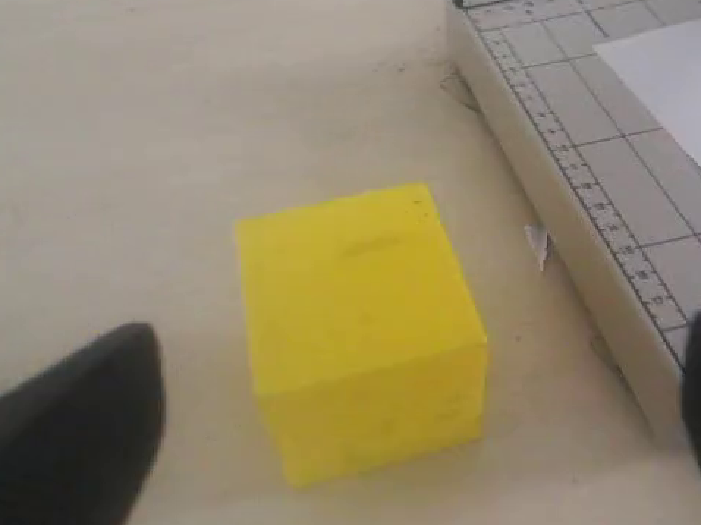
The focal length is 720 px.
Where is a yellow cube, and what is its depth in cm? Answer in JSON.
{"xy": [357, 324], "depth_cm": 18.7}
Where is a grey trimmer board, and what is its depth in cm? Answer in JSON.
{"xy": [575, 162], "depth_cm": 26.1}
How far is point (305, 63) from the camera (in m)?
0.368
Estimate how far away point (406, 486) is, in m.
0.216
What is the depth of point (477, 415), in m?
0.213
